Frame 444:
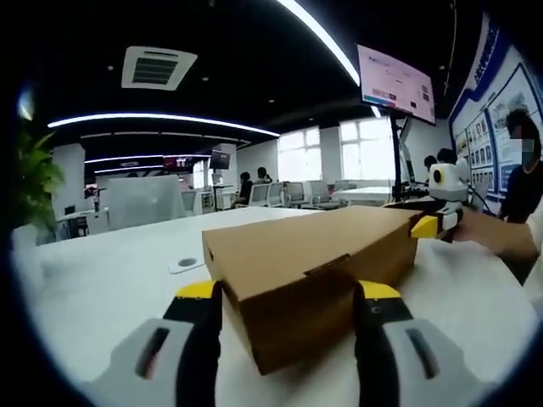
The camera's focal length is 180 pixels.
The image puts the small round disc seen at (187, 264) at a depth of three hundred four millimetres.
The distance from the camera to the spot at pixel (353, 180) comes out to four thousand seven hundred forty-three millimetres.
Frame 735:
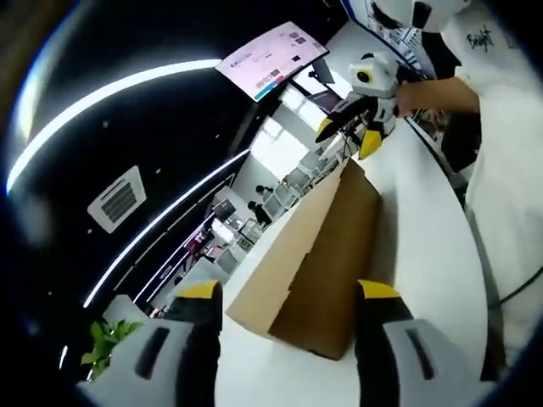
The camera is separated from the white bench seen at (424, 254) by one hundred forty-four millimetres.
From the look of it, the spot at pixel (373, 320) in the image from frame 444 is sixty-two millimetres from the camera.
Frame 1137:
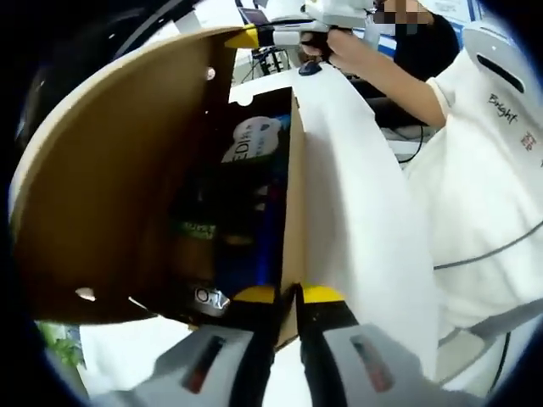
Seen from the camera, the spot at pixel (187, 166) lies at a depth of two hundred fourteen millimetres.
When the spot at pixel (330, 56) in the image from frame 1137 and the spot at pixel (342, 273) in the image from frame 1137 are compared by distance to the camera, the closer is the spot at pixel (342, 273) in the image from frame 1137.
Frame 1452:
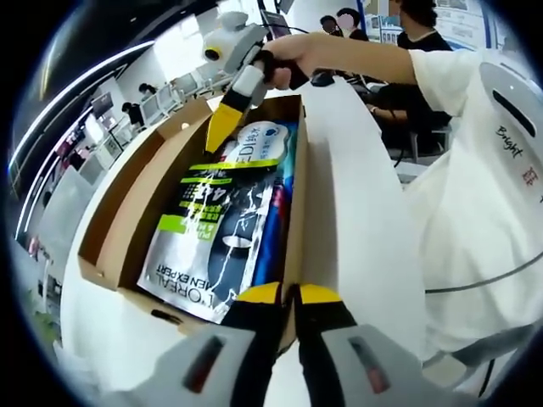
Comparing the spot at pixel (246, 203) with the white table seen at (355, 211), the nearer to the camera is the spot at pixel (246, 203).
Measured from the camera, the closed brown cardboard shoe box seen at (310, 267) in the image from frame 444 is one hundred five millimetres away.
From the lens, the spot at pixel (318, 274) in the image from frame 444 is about ninety-nine millimetres away.
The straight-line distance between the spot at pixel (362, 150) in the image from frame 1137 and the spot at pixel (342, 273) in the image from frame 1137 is one hundred seventy-nine millimetres.
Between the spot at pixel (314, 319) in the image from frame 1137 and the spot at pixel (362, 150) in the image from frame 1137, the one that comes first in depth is the spot at pixel (314, 319) in the image from frame 1137.
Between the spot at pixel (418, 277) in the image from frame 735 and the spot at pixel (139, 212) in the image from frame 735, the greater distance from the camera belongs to the spot at pixel (139, 212) in the image from frame 735.
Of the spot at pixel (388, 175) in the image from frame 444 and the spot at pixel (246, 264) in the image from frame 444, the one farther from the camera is the spot at pixel (388, 175) in the image from frame 444.
